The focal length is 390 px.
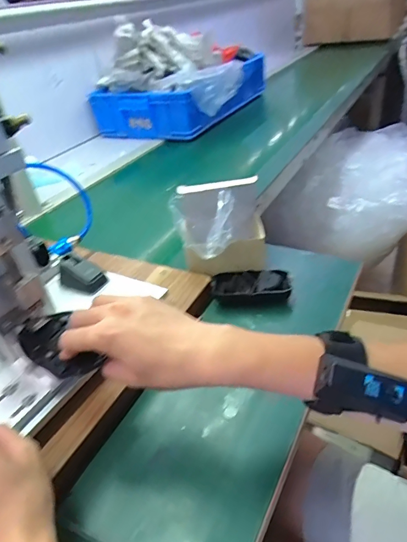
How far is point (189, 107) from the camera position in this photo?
1.15m

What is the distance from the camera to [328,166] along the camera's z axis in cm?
138.7

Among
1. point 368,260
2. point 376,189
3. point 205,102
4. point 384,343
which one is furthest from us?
point 368,260

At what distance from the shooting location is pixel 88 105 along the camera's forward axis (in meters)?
1.27

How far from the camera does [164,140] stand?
3.923 feet

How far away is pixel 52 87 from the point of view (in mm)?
1187

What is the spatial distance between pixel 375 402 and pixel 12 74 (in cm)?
124.1

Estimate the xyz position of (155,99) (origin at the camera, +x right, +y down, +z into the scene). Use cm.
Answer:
(-14.3, -51.0, 115.9)

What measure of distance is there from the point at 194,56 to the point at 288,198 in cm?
52.9

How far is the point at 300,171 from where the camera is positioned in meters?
1.31

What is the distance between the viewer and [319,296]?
0.57m

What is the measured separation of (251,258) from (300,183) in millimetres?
838

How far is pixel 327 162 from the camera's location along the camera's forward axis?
1.39 meters

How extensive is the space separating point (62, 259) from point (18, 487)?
1.033ft

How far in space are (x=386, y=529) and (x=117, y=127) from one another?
4.095ft

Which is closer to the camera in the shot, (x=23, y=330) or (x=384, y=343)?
(x=23, y=330)

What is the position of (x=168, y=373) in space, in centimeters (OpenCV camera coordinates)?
(-2.9, 8.6, 32.5)

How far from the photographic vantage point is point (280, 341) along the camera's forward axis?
0.34m

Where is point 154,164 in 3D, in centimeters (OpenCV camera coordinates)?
(-16.5, -36.3, 132.1)

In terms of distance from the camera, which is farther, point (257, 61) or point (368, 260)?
point (368, 260)

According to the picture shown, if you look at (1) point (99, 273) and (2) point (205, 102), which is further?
(2) point (205, 102)

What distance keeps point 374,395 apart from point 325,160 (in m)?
1.25

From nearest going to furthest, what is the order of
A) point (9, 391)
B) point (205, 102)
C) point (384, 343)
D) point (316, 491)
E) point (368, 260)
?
point (9, 391) → point (316, 491) → point (384, 343) → point (205, 102) → point (368, 260)
